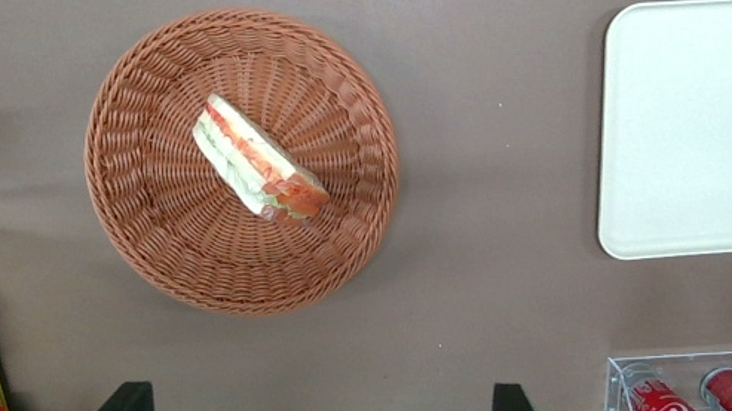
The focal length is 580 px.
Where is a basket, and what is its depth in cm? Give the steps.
Pixel: (180, 226)
Edge pixels: (85, 161), (397, 161)
Span in pixels = 397 - 85 = 312 px
Actual span ≈ 28.8 cm
Distance from the camera = focal length * actual span / span in pixels = 580 * 28.8 / 312 = 53.5 cm
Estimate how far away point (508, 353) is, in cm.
65.7
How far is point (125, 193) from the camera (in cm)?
56.2
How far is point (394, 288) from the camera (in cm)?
63.2
